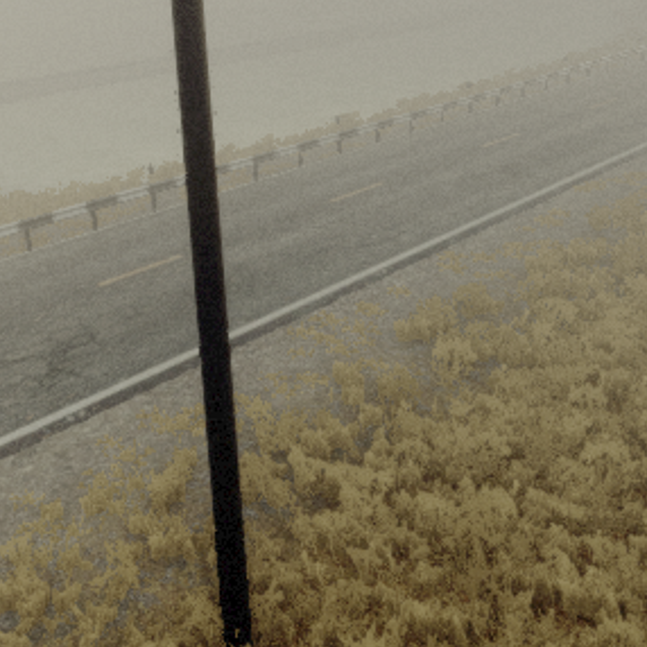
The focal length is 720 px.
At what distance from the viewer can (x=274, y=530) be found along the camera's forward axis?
957 centimetres

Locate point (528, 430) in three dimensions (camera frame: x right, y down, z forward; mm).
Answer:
(2620, 1297, 11086)

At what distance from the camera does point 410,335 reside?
13.6 metres

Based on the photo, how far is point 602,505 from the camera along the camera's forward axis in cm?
954

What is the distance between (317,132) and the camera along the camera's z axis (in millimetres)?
28992

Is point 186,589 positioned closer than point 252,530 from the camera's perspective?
Yes

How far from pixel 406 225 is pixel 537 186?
4.79 metres

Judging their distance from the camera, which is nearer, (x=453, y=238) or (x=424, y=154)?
(x=453, y=238)

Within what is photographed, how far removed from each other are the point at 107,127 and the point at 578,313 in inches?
1104

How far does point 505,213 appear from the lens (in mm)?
19187

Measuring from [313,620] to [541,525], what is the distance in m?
3.08

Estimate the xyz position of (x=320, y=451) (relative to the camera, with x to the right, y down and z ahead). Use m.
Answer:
(-0.14, 1.63, 10.59)

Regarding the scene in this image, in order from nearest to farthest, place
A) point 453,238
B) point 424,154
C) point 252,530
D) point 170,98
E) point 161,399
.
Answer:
point 252,530 → point 161,399 → point 453,238 → point 424,154 → point 170,98

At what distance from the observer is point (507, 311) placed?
14.6 meters

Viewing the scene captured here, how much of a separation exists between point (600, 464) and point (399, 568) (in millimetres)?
3016

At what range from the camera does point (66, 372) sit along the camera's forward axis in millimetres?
12141

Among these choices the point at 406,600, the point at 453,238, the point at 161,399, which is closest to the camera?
the point at 406,600

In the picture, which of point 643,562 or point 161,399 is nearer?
point 643,562

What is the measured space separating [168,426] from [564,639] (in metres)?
5.48
